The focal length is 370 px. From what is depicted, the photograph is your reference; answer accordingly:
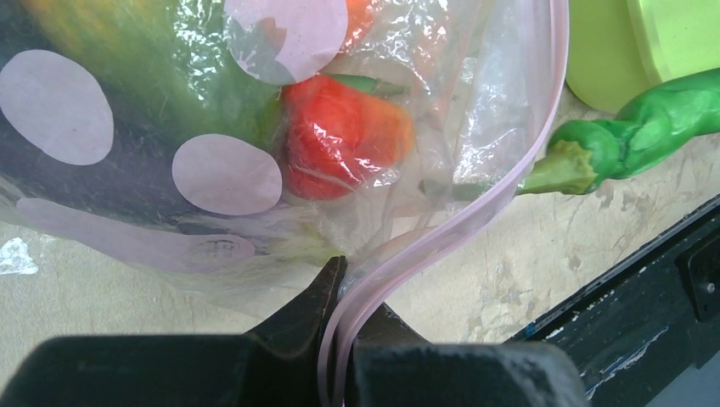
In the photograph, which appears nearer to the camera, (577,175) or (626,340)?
(577,175)

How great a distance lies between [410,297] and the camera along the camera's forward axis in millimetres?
241

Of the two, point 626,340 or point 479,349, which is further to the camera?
point 626,340

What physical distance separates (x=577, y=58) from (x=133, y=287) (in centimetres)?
30.9

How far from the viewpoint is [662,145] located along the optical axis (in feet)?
0.374

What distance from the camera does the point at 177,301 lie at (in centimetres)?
19.0

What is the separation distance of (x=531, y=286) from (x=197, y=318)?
23.4 centimetres

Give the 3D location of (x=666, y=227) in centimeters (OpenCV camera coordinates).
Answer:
(28.3, 2.1, 34.0)

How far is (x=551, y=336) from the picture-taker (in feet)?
0.936

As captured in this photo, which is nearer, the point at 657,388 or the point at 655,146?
the point at 655,146

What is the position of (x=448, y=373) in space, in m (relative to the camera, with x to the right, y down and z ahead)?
(0.007, 0.014, 0.031)

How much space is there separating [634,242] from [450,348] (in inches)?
14.71

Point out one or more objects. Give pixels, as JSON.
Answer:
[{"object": "red pepper", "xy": [340, 136]}]

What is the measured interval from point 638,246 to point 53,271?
0.423 metres

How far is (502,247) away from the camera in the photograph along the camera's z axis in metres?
0.268

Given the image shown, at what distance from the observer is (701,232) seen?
352mm

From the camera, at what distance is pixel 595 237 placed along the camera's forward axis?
305 mm

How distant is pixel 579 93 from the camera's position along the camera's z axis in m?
0.278
